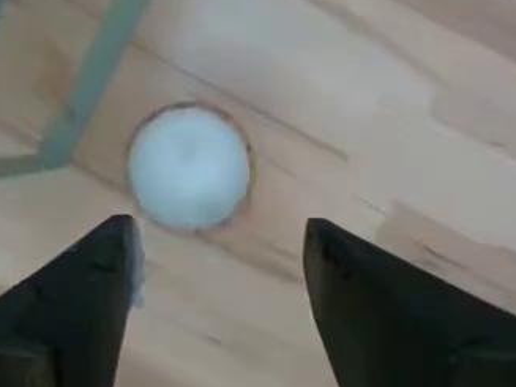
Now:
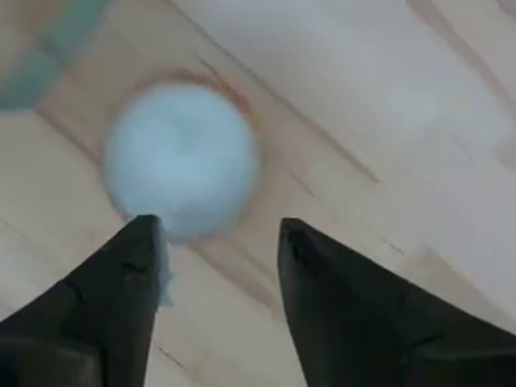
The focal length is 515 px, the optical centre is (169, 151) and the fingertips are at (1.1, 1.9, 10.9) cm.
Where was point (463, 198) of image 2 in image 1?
[416, 156]
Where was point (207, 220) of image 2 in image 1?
[219, 208]
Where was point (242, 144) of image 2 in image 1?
[233, 146]
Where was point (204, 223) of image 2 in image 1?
[217, 211]
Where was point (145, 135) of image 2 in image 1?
[155, 155]
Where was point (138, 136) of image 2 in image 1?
[150, 158]
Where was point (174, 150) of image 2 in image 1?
[179, 162]
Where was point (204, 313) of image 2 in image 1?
[223, 293]
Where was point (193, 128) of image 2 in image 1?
[191, 142]
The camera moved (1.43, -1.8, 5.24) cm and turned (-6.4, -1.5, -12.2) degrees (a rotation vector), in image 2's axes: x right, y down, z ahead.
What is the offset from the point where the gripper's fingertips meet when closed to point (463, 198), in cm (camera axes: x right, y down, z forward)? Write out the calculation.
Same point in image 1: (416, 156)
Lens distortion: small
With the camera's turn undone = (416, 156) rotated by (6.4, 1.5, 12.2) degrees = (432, 153)
Shift in y = 153 - 198 = -45 px
Pixels from centre = 153 - 151 = 2 px
Depth = (focal length * move down - pixels from centre * move ahead) / shift = (515 * (-1.8) - 2 * 5.24) / (-45) = (-927 - 10.48) / (-45) = -937.48 / (-45) = 20.8 cm
Right of the camera = (x - centre x) * depth / focal length = (463 - 169) * 20.8 / 515 = 11.9 cm
Down from the camera = (y - centre y) * depth / focal length = (198 - 151) * 20.8 / 515 = 1.9 cm
From the fingertips = (right, down, depth) - fingertips = (11.9, 1.9, 20.8) - (1.1, 1.9, 10.9) = (10.8, 0.0, 9.9) cm
Is that point where the fingertips would close? no
